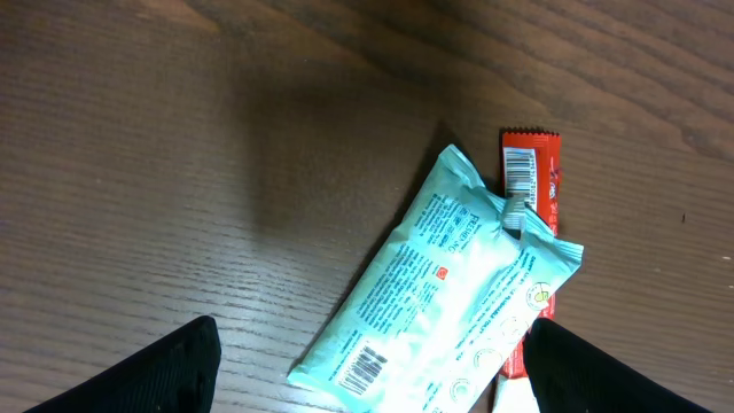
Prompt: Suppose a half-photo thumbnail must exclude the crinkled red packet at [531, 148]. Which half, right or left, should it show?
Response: left

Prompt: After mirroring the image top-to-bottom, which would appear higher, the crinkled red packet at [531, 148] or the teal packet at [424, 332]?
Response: the teal packet

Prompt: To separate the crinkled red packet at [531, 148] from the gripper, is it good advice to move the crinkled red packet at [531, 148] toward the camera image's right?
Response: yes

